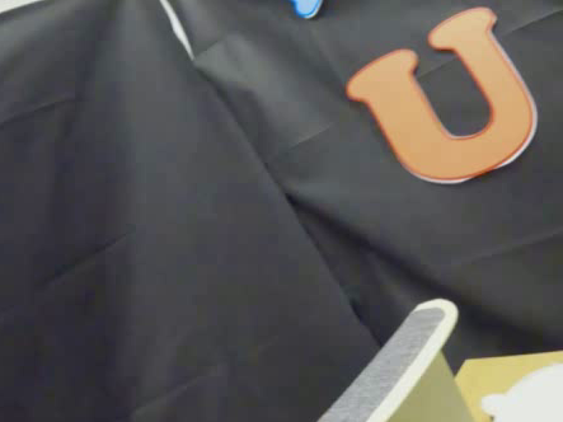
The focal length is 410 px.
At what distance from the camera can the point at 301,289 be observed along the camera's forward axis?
0.872 m

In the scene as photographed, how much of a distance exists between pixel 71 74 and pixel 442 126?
0.852 meters

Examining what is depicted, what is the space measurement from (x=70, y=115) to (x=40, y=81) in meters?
0.157

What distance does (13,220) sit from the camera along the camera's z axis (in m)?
0.724

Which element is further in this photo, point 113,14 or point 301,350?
point 113,14

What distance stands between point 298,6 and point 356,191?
0.494m

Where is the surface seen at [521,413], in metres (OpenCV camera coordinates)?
(0.282, 0.271, 0.366)

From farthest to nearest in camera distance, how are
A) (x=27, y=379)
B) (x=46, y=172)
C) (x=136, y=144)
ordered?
1. (x=136, y=144)
2. (x=46, y=172)
3. (x=27, y=379)

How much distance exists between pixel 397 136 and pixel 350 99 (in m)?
0.137

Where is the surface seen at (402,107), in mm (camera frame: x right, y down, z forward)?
(219, -228, 724)

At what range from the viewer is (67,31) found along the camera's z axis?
2.913 feet

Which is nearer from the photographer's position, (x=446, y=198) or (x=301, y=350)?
(x=446, y=198)

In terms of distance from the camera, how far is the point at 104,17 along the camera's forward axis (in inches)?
36.78

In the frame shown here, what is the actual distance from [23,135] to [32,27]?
1.374 ft

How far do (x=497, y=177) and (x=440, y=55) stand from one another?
0.269m

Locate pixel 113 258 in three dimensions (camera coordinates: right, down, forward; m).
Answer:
(-0.342, 0.100, 0.776)

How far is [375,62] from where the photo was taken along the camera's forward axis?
2.397 ft

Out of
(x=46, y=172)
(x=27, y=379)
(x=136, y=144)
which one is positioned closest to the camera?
(x=27, y=379)

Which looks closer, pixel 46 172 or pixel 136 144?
pixel 46 172

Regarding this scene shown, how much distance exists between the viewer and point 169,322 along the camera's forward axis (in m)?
0.769

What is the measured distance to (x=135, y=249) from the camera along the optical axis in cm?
79.6

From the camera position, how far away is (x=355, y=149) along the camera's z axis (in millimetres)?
821

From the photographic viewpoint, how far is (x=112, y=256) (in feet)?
2.549
